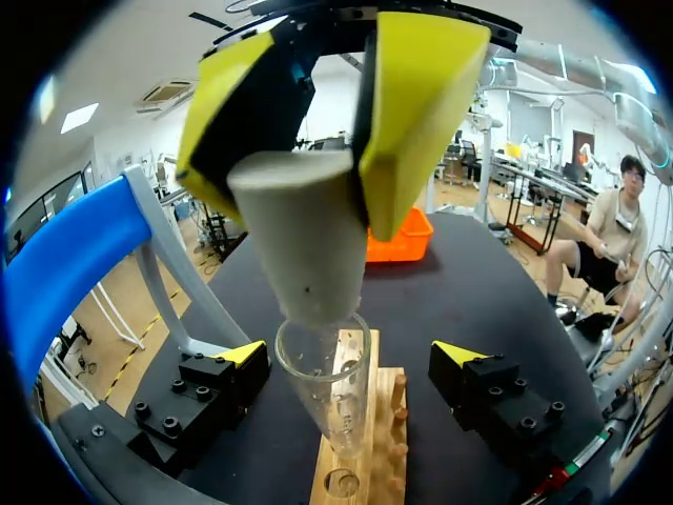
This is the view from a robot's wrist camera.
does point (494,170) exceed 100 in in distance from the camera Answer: yes
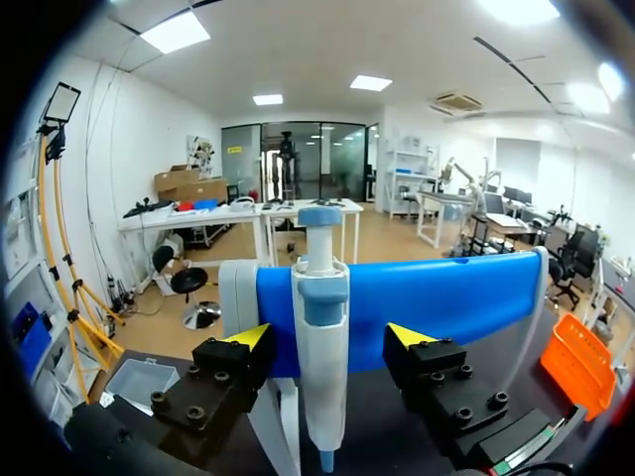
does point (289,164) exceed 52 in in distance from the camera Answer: yes
